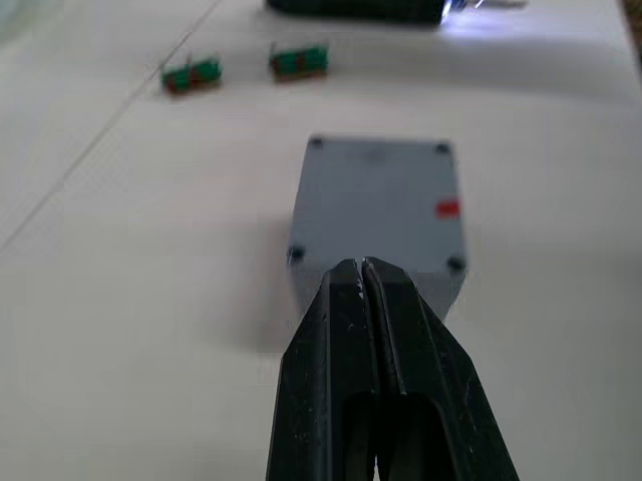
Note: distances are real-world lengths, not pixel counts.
d(pixel x=189, y=121, pixel x=621, y=53) = 375 millimetres
camera range to pixel x=319, y=206 = 171 millimetres
3D distance between pixel x=305, y=177 and pixel x=176, y=109 = 190 millimetres
pixel x=189, y=121 range from camera = 307 millimetres
Euclidean pixel x=418, y=351–pixel x=297, y=381 = 20 millimetres
pixel x=297, y=381 observed depth = 60 millimetres
